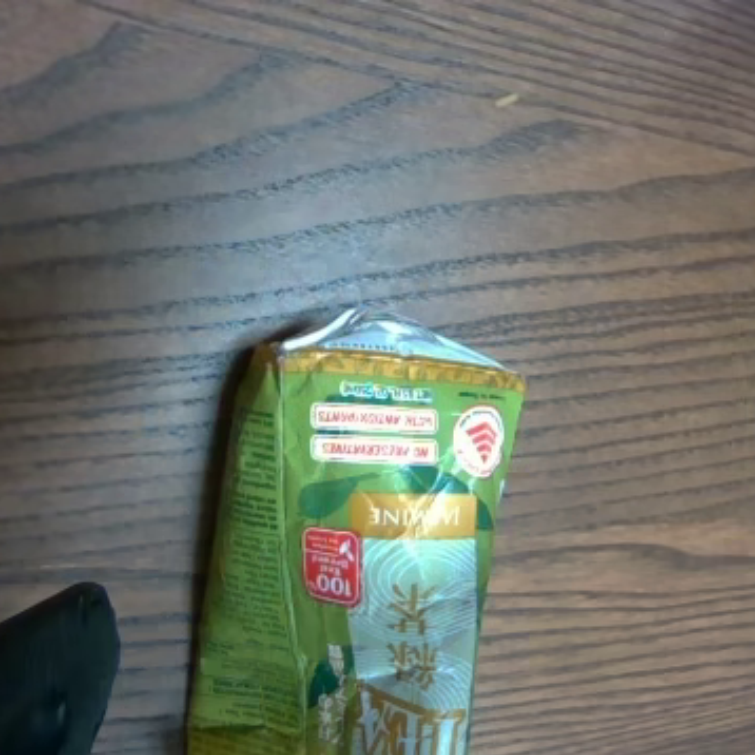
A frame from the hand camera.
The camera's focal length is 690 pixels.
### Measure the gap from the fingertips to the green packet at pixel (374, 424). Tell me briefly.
Distance is 4.7 cm.

